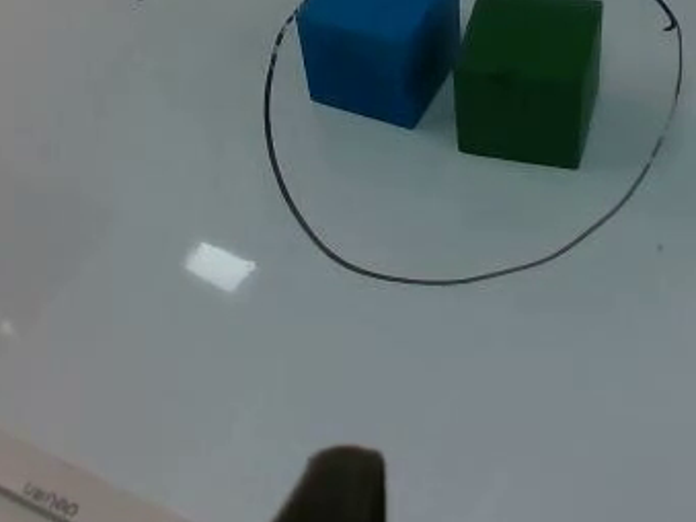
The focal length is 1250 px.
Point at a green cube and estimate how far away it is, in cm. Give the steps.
Position in the image: (528, 75)
Opposite edges: (457, 66), (595, 86)
Size in the image = sqrt((595 - 457)^2 + (86 - 66)^2) = 139 px
Actual size: about 5.3 cm
Depth = focal length * actual size / size in the image = 1250 * 5.3 / 139 = 47.7 cm
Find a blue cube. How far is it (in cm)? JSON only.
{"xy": [376, 35], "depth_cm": 48.7}
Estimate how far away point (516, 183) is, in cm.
50.0
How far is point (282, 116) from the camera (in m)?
0.53
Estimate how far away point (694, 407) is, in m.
0.43
